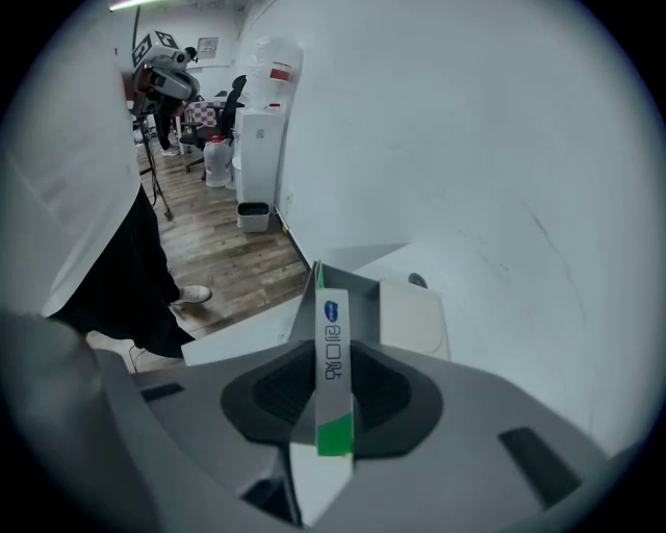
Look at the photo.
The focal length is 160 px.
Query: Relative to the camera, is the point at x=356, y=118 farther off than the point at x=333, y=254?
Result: No.
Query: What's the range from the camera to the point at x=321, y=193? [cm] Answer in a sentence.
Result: I'd say 74.3 cm.
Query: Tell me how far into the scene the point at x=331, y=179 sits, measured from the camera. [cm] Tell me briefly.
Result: About 65.6 cm from the camera.
